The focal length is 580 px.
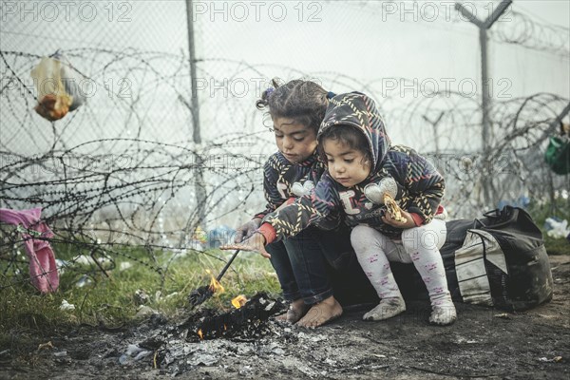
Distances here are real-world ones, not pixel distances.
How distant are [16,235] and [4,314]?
29.1 inches

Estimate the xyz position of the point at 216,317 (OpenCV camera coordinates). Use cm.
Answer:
(-34, 64, 291)

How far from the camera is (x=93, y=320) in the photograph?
332 centimetres

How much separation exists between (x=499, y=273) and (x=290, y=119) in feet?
4.60

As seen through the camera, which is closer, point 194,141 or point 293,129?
point 293,129

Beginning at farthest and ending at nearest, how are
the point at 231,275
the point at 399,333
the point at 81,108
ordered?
the point at 81,108, the point at 231,275, the point at 399,333

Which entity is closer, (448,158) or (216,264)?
(216,264)

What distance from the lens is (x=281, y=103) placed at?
3004 mm

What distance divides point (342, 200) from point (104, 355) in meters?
1.37

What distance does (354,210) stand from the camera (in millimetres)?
2988

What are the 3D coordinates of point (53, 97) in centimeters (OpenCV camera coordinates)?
(-171, -68, 430)

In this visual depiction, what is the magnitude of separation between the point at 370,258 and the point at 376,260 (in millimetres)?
36

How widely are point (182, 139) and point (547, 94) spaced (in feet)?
12.0

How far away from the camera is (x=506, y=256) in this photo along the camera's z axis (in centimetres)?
312

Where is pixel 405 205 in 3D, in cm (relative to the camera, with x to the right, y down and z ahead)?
(61, 8, 297)

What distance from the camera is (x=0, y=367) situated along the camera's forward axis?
2.48 meters

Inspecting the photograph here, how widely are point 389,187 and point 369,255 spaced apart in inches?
15.1

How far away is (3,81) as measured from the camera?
4.85 meters

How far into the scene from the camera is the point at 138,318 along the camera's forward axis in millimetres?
3420

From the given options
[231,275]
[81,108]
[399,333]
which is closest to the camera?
[399,333]

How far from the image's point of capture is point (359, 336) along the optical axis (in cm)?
289

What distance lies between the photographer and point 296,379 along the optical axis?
2.38 m

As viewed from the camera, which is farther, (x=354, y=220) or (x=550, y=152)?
(x=550, y=152)
